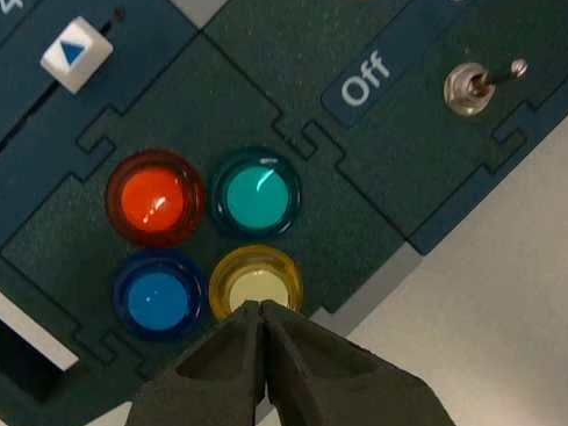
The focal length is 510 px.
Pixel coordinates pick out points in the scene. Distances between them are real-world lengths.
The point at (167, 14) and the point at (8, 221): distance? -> 3.3 inches or so.
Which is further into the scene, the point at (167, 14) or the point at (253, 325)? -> The point at (167, 14), by depth.
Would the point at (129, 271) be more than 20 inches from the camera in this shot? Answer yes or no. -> No
